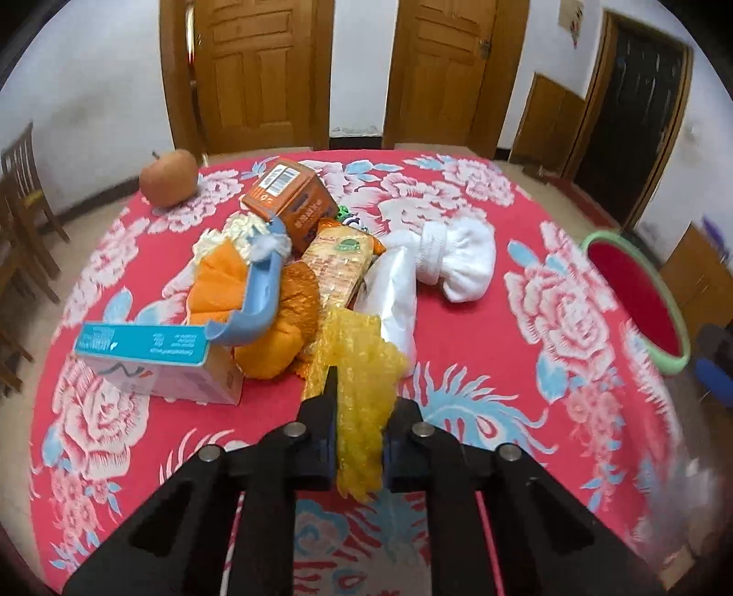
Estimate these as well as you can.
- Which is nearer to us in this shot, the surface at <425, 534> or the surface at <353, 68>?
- The surface at <425, 534>, by the look of it.
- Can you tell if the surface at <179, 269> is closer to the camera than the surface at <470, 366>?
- no
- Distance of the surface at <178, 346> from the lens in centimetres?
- I'd estimate 10 cm.
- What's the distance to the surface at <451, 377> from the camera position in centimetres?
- I'd estimate 15 cm.
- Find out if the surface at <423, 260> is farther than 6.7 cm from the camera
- yes
